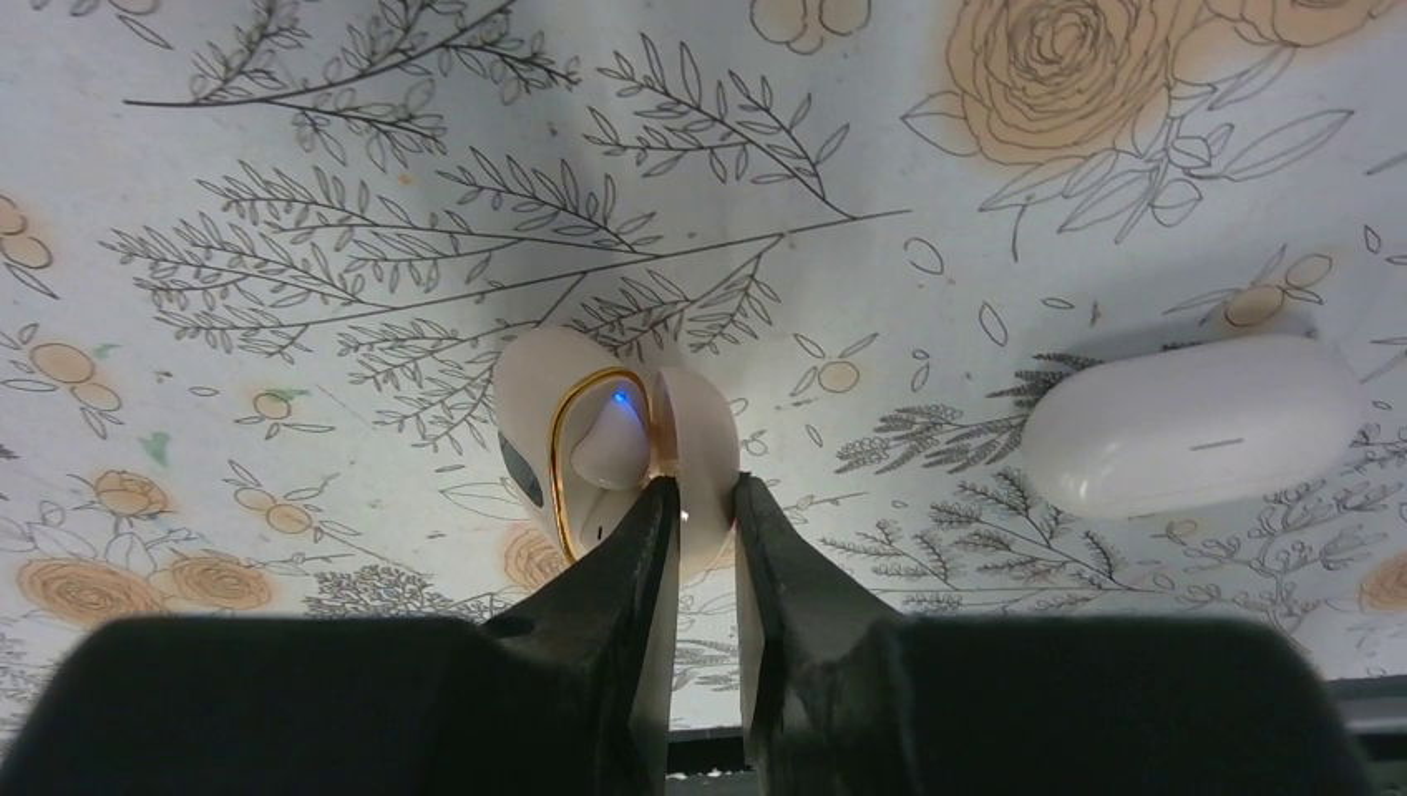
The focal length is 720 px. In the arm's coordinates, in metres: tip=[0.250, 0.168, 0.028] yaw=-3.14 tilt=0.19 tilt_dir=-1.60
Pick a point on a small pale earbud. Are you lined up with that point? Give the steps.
Small pale earbud: pixel (613, 448)
Going straight down, the gripper lands at: (706, 411)
Offset right in the picture ~ -0.017 m
Offset up in the picture ~ 0.017 m (measured parallel to the ground, though from here the point appears below the landing spot)
Picture right, in the arm's axes = (cos(yaw), sin(yaw)) = (cos(-3.14), sin(-3.14)) = (-1.000, -0.002)
Picture up, in the arm's axes = (-sin(yaw), cos(yaw)) = (0.002, -1.000)
Move = offset right * picture right + offset up * picture up = -0.017 * (-1.000, -0.002) + 0.017 * (0.002, -1.000) = (0.017, -0.017) m
Goal = tip + move = (0.250, 0.168) + (0.017, -0.017) = (0.267, 0.151) m
Distance to move = sqrt(0.017**2 + (-0.017)**2) = 0.024 m
Lined up (within 0.02 m)? 0.024 >= 0.02, so no
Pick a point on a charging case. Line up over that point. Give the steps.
Charging case: pixel (1203, 423)
Going straight down, the gripper lands at: (706, 411)
Offset right in the picture ~ 0.102 m
Offset up in the picture ~ 0.014 m
Picture right, in the arm's axes = (cos(yaw), sin(yaw)) = (cos(-3.14), sin(-3.14)) = (-1.000, -0.002)
Picture up, in the arm's axes = (-sin(yaw), cos(yaw)) = (0.002, -1.000)
Move = offset right * picture right + offset up * picture up = 0.102 * (-1.000, -0.002) + 0.014 * (0.002, -1.000) = (-0.102, -0.014) m
Goal = tip + move = (0.250, 0.168) + (-0.102, -0.014) = (0.148, 0.154) m
Distance to move = sqrt((-0.102)**2 + (-0.014)**2) = 0.103 m
Lined up before the move (within 0.02 m)? 0.103 >= 0.02, so no
